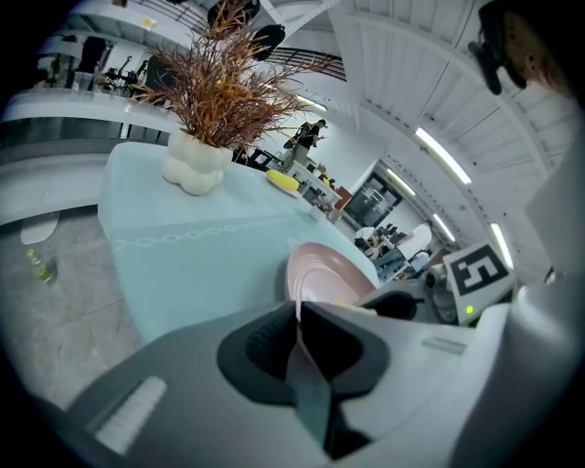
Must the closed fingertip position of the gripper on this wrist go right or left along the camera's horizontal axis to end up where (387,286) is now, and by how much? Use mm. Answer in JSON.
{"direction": "right", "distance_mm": 128}

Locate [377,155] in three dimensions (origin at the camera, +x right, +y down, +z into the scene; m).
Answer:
(2.372, -2.263, 3.374)

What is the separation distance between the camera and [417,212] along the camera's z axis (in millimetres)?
3875

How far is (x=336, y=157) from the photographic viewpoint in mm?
3712

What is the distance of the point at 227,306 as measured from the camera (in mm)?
111

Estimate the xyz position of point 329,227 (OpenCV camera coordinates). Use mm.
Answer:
(140, -24, 560)

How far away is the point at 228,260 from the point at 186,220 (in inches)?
2.99

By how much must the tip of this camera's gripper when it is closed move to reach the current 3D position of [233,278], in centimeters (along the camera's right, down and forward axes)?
(-7.6, -0.4, 2.8)

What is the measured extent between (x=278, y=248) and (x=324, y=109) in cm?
492.0

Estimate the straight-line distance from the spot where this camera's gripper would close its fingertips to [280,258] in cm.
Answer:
11.2

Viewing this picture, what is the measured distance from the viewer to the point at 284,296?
164 millimetres

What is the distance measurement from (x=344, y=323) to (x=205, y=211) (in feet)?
0.703

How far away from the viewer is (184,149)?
136mm

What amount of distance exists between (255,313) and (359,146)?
4.665 meters

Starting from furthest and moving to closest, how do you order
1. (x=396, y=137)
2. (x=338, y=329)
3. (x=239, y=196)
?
(x=396, y=137) > (x=239, y=196) > (x=338, y=329)

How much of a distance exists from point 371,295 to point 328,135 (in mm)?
4712

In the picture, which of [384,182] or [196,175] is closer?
[196,175]

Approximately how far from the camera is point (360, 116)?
9.019 feet

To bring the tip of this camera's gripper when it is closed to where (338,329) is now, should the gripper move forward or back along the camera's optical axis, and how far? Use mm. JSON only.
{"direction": "back", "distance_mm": 47}

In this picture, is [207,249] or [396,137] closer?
[207,249]

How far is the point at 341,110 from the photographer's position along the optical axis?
3.201 metres

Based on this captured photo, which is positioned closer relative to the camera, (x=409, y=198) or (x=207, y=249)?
(x=207, y=249)

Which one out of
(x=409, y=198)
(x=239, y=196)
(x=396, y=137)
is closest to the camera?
(x=239, y=196)

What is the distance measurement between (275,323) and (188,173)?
0.215 m

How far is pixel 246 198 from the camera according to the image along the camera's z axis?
292 mm

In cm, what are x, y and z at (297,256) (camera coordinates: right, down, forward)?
(0.3, 3.5, 20.1)

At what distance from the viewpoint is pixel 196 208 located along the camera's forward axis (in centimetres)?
17.3
